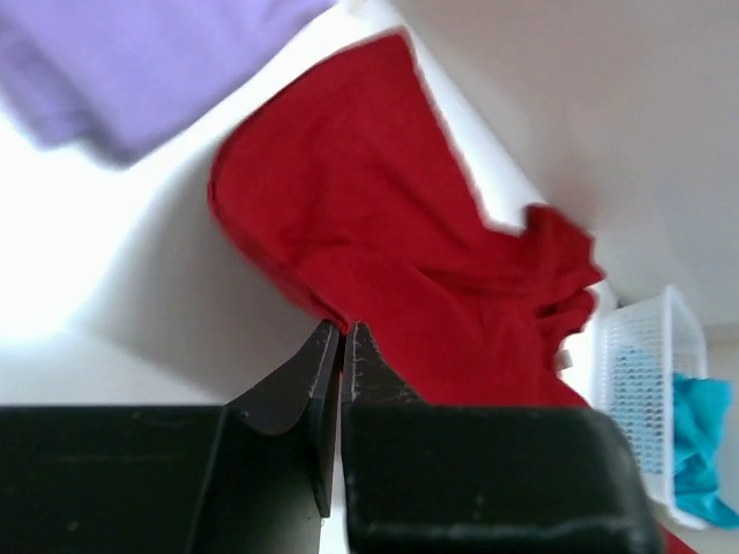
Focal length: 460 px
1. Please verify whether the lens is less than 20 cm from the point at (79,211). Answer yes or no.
No
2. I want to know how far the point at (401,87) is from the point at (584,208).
388 mm
